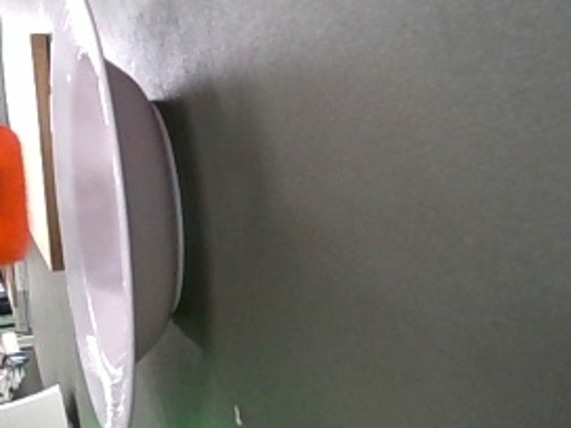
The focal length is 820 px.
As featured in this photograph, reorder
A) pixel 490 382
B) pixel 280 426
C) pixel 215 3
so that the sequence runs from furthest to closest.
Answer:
pixel 215 3 > pixel 280 426 > pixel 490 382

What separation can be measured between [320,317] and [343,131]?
5.4 cm

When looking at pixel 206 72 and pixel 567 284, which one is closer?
pixel 567 284

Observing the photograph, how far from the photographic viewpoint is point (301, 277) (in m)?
0.235

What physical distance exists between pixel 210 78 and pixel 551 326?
0.626 ft

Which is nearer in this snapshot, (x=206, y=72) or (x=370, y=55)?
(x=370, y=55)

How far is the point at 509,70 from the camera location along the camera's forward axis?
0.457 ft

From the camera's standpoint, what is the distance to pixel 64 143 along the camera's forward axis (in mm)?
464

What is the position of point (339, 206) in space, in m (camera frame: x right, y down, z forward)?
(0.014, -0.002, 0.207)

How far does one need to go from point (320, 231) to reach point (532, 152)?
91 millimetres

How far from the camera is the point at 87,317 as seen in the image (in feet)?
1.488

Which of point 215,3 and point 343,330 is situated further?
point 215,3

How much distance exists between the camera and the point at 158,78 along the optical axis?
1.225ft

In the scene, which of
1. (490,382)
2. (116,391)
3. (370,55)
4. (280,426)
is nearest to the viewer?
(490,382)

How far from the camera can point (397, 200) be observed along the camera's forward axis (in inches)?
7.05

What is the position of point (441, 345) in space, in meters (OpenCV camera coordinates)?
(0.032, 0.027, 0.166)

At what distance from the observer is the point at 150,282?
0.318 metres

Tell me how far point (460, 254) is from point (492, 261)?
0.010 meters

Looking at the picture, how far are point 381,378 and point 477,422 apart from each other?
39 millimetres

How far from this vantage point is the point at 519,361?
0.468 feet

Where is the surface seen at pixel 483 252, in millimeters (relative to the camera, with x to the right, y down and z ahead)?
(37, 7, 150)

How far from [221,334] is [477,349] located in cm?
17.4

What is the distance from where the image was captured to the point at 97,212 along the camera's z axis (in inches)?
17.67
